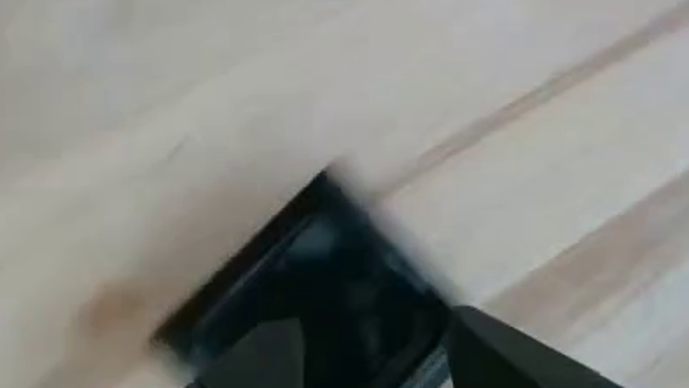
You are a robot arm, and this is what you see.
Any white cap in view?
nope
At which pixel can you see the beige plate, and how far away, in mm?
beige plate not found
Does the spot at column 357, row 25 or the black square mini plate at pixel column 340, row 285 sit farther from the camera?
the spot at column 357, row 25
